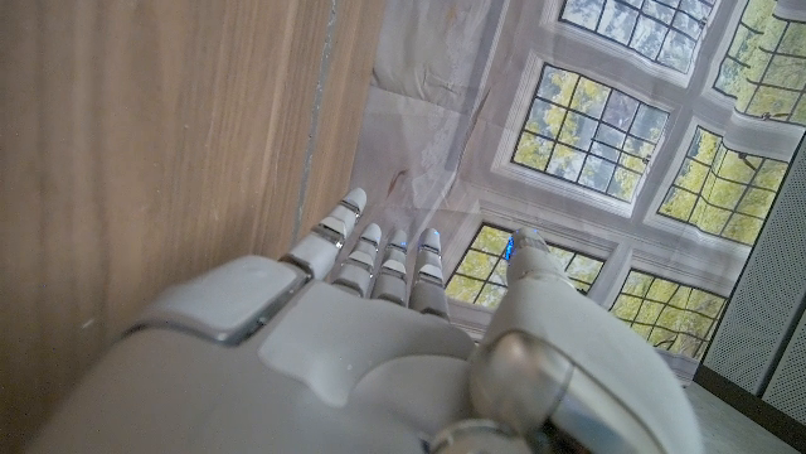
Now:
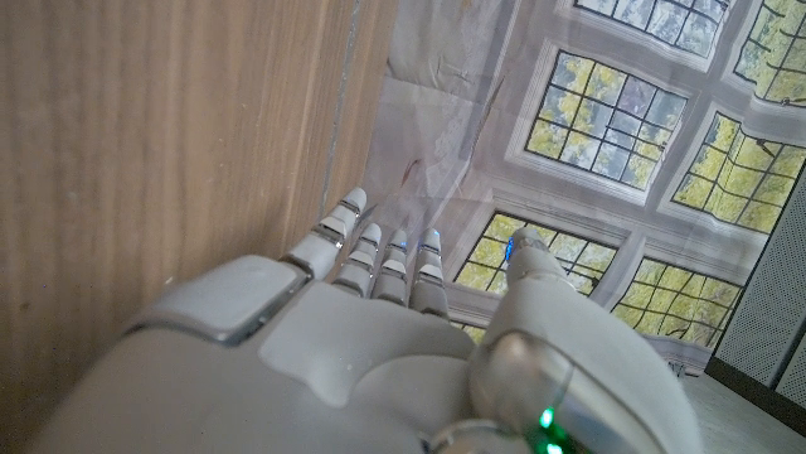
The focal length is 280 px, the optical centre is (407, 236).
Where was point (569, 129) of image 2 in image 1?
[555, 141]
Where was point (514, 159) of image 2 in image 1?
[500, 170]
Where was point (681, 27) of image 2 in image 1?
[662, 43]
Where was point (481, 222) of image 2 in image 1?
[468, 234]
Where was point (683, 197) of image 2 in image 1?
[668, 209]
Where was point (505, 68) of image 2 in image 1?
[491, 80]
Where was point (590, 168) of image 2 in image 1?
[576, 180]
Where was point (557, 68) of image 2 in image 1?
[542, 81]
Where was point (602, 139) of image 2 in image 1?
[588, 151]
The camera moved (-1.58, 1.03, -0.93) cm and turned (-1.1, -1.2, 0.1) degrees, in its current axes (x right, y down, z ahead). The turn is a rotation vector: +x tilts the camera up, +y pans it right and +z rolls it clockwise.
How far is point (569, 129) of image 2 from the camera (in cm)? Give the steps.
Same point in image 1: (555, 141)
Lens distortion: small
With the camera's turn undone = (555, 141) rotated by (1.1, 1.2, -0.1) degrees = (563, 134)
Shift in x = 563 − 569 = -6 px, too small to triangulate
Depth ≈ 51.5 cm
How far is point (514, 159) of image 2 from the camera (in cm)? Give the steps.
Same point in image 1: (500, 170)
Lens distortion: small
With the camera's turn undone = (500, 170) rotated by (1.1, 1.2, -0.1) degrees = (507, 164)
Shift in x = 507 − 514 = -7 px, too small to triangulate
Depth ≈ 52.7 cm
